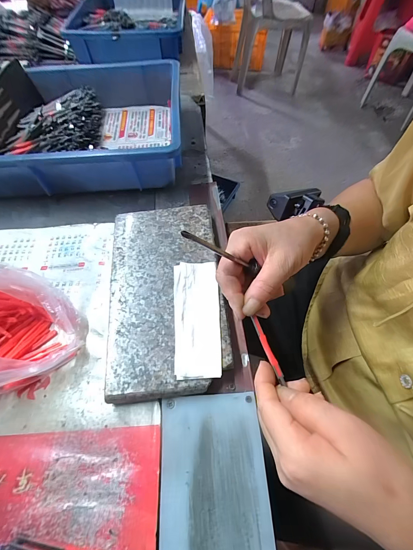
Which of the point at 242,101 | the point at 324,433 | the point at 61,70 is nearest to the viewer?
the point at 324,433

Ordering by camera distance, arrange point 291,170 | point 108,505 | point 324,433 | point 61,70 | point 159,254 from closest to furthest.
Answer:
point 324,433 → point 108,505 → point 159,254 → point 61,70 → point 291,170

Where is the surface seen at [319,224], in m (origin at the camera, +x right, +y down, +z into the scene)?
(0.116, -0.052, 0.263)

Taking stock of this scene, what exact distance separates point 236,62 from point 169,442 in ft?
8.518

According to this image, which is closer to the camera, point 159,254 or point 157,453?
point 157,453

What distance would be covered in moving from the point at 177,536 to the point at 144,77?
68.9cm

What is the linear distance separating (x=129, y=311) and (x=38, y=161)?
0.855 feet

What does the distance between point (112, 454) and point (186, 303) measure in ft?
0.532

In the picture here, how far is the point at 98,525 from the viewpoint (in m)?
0.212

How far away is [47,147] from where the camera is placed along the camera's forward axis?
0.385 m

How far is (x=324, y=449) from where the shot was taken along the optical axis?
161mm

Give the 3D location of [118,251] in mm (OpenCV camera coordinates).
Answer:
(-115, -30, 333)

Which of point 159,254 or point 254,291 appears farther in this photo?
point 159,254

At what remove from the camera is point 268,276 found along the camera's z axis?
226 millimetres

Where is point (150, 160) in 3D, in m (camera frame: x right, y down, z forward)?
(-0.079, -0.161, 0.361)

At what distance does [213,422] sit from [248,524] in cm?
7.9

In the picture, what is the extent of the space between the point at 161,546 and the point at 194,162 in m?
0.498

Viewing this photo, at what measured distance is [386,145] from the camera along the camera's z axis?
1.512m

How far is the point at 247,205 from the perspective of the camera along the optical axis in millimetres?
1274

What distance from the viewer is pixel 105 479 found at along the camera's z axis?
0.228 m

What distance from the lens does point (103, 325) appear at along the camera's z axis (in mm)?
304

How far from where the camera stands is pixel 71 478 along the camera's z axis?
230 millimetres

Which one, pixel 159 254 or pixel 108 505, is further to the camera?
pixel 159 254
